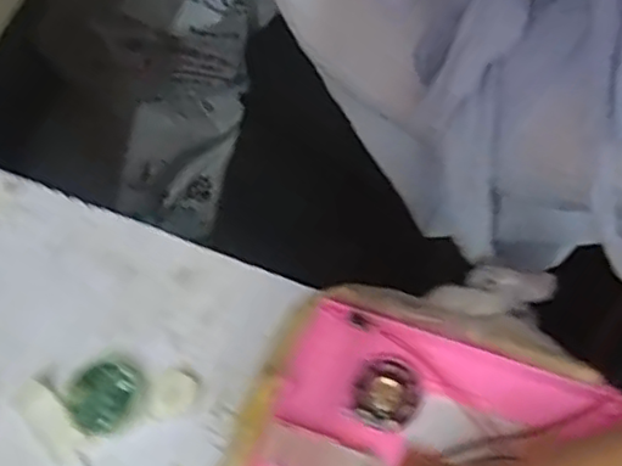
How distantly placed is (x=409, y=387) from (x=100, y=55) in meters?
0.64

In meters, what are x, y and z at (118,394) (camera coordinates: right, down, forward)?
(-0.086, 0.073, 0.331)

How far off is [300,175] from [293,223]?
3.5 cm

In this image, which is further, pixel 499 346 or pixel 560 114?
pixel 499 346

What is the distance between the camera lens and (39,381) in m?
0.35

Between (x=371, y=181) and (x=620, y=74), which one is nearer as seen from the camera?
(x=620, y=74)

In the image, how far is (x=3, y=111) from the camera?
29.98 inches

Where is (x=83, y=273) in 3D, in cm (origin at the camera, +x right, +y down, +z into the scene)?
(-11.5, 2.0, 37.1)

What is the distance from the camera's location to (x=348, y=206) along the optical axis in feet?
1.72

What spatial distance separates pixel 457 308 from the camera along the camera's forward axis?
12.51 inches

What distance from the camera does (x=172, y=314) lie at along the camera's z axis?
0.36 meters

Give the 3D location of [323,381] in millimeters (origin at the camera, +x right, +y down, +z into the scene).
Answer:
(5, 62, 304)

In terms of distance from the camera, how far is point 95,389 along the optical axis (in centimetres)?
33.2

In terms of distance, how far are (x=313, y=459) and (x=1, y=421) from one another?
0.15m

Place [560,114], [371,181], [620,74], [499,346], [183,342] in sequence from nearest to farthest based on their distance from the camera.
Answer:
[620,74] < [560,114] < [499,346] < [183,342] < [371,181]

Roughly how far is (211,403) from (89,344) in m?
0.07

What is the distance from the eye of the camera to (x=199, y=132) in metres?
1.02

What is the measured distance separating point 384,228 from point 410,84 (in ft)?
0.82

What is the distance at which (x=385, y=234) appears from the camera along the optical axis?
1.724 feet

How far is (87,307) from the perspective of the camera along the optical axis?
0.36m

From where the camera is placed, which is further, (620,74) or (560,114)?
(560,114)

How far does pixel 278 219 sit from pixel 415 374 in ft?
0.76

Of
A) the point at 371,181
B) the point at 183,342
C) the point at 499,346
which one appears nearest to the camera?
the point at 499,346
